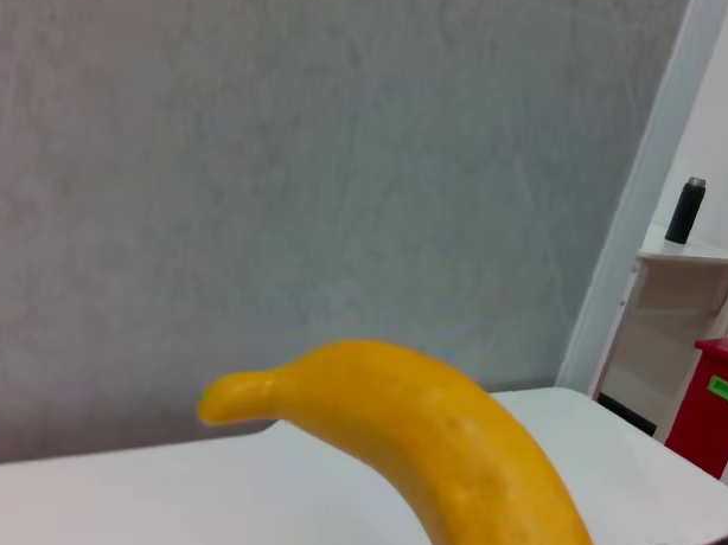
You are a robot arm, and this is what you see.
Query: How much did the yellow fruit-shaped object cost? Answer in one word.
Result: Unknown
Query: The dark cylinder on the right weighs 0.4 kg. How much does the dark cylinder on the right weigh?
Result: The dark cylinder on the right weighs 0.4 kg.
Query: Say which is nearer to the lens: the table at x=158, y=500 or the grey wall at x=337, y=160. Tell me briefly.
Result: The table, I think.
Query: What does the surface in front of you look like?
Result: It is a plain white tabletop.
Query: How far away from the viewer does the surface at x=153, y=192 sit (millimeters)? Roughly is fine. Tell me briefly.
Result: Depth: 475 mm.
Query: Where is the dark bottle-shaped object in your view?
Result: It is standing on a white shelf or ledge on the right side.
Query: Based on this photo, what's the distance between the grey wall at x=337, y=160 and the table at x=158, y=500 (millimeters)? Roughly is fine. Tell me briefly.
Result: Approximately 267 mm.
